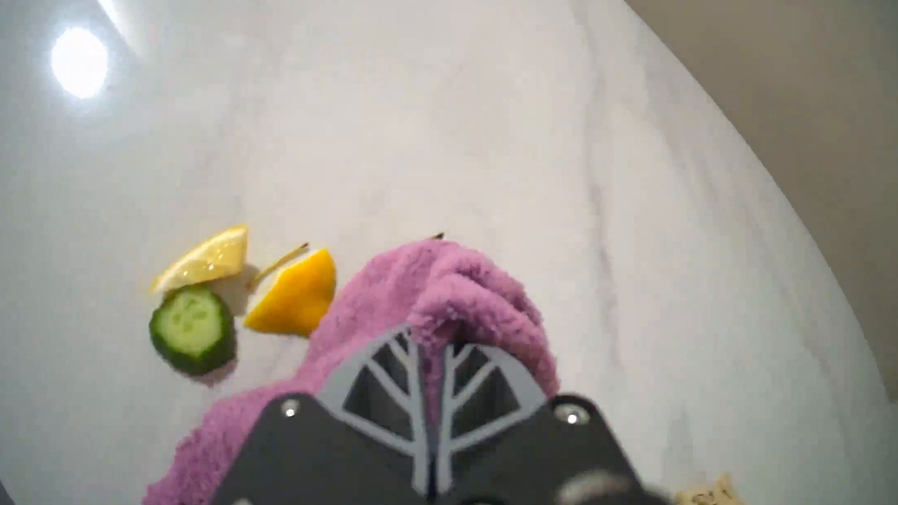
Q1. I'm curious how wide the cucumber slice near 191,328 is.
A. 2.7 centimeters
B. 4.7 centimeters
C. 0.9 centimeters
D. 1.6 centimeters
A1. A. 2.7 centimeters

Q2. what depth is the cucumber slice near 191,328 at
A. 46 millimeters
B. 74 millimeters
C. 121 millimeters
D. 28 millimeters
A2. C. 121 millimeters

